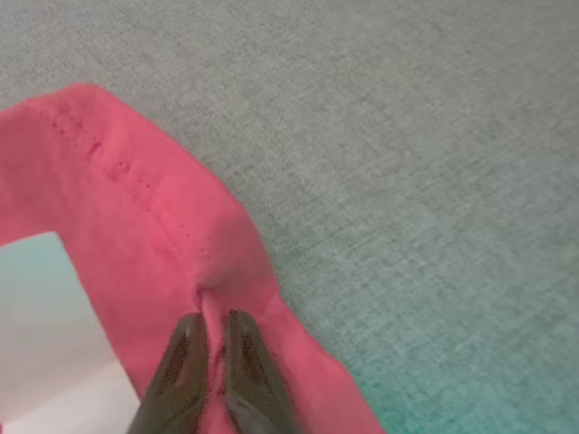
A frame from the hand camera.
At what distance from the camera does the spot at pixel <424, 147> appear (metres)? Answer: 0.132 m
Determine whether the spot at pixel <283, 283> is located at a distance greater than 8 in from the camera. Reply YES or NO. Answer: NO
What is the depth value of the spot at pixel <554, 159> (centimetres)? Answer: 13.0 cm
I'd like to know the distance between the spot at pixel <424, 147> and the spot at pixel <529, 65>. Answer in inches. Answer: 1.8 in
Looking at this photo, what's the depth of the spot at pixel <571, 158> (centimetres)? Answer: 13.0 cm
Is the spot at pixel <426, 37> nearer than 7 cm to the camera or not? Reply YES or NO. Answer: NO
